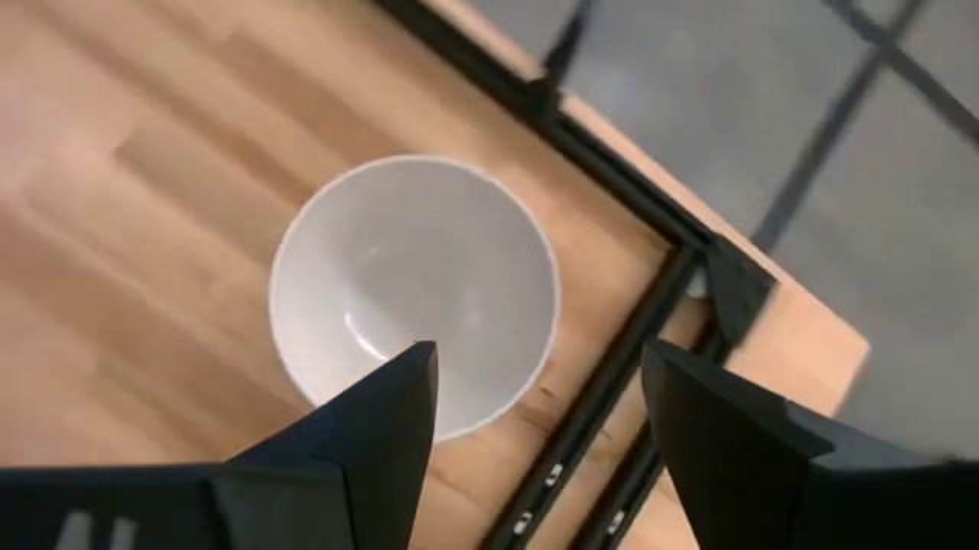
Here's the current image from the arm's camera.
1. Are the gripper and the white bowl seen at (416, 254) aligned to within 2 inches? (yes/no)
no
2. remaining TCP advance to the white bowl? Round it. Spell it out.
nine inches
